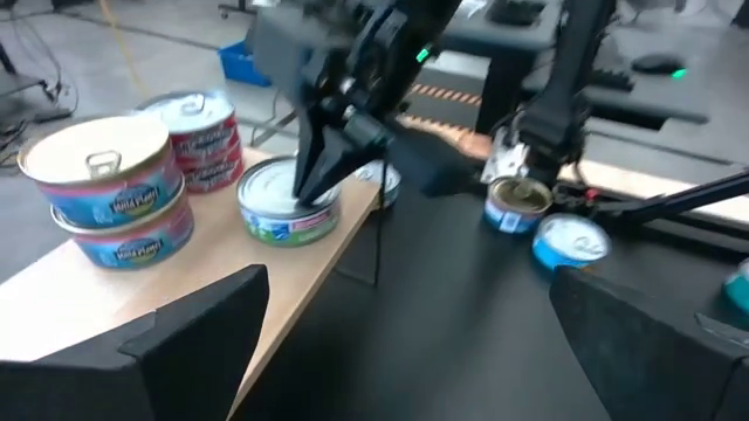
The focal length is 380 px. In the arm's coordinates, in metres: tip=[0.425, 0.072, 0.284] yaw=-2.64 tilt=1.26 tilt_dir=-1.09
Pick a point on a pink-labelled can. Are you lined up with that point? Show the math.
Pink-labelled can: pixel (208, 177)
Spot straight below the gripper: below the picture
Gap right in the picture ≈ -0.156 m
Gap up in the picture ≈ 0.209 m
Picture right, in the arm's axes = (cos(yaw), sin(yaw)) = (cos(-2.64), sin(-2.64)) = (-0.877, -0.481)
Picture up, in the arm's axes = (-sin(yaw), cos(yaw)) = (0.481, -0.877)
Move = gap right × picture right + gap up × picture up = -0.156 × (-0.877, -0.481) + 0.209 × (0.481, -0.877) = (0.237, -0.108) m
Goal = tip + move = (0.425, 0.072) + (0.237, -0.108) = (0.662, -0.036) m
Distance to move = √(0.237² + (-0.108)²) = 0.260 m
Lined up (within 0.02 m)? 0.260 ≥ 0.02, so no
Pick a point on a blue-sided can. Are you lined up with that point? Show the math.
Blue-sided can: pixel (570, 241)
Spot straight below the gripper: below the picture
Gap right in the picture ≈ 0.248 m
Gap up in the picture ≈ 0.288 m
Picture right, in the arm's axes = (cos(yaw), sin(yaw)) = (cos(-2.64), sin(-2.64)) = (-0.877, -0.481)
Picture up, in the arm's axes = (-sin(yaw), cos(yaw)) = (0.481, -0.877)
Move = gap right × picture right + gap up × picture up = 0.248 × (-0.877, -0.481) + 0.288 × (0.481, -0.877) = (-0.079, -0.372) m
Goal = tip + move = (0.425, 0.072) + (-0.079, -0.372) = (0.346, -0.300) m
Distance to move = √((-0.079)² + (-0.372)²) = 0.380 m
Lined up (within 0.02 m)? 0.380 ≥ 0.02, so no
